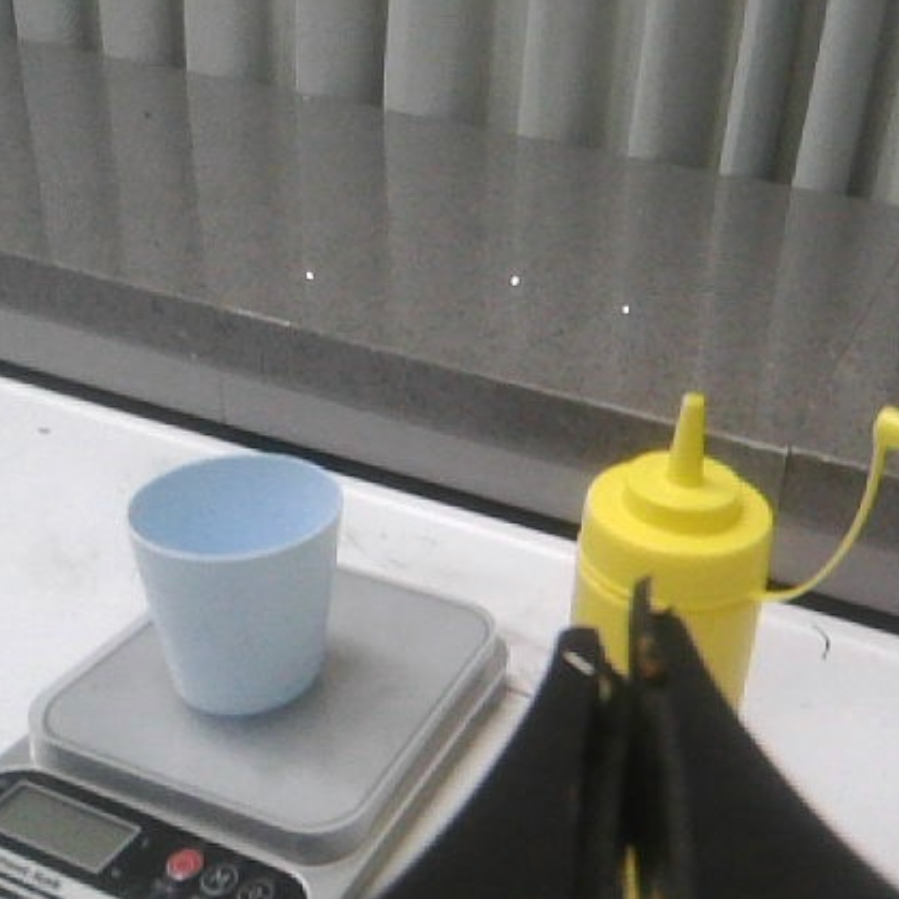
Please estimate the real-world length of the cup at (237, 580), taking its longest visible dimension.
Around 99 millimetres.
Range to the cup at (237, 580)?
Around 365 millimetres.
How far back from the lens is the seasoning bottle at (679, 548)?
Around 321 millimetres.
